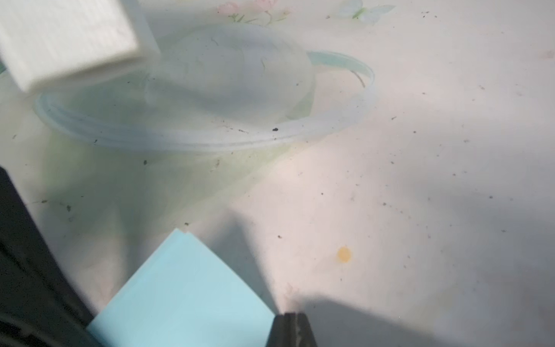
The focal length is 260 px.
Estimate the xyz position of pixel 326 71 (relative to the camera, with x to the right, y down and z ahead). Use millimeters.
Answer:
(35, -67, 181)

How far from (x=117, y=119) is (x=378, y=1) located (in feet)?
0.747

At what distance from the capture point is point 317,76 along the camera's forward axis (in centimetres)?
18.0

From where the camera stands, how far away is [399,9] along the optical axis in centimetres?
20.6

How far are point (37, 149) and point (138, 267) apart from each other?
13.8 centimetres

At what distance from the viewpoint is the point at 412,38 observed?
18.4cm

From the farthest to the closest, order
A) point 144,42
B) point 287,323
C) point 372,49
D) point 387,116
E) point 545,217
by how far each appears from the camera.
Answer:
point 372,49, point 387,116, point 545,217, point 287,323, point 144,42

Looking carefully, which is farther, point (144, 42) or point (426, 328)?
point (426, 328)

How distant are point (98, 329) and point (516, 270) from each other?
0.160 meters

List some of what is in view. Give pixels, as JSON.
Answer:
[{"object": "clear lid", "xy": [271, 130]}]

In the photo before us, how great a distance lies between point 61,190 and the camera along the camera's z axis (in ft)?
0.543

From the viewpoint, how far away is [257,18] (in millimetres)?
238

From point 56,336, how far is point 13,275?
21 mm

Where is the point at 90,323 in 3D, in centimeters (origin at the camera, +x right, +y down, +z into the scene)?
(-6.8, 5.1, 9.5)

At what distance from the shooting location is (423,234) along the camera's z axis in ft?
0.366

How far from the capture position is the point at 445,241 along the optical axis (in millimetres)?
108

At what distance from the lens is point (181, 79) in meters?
0.207
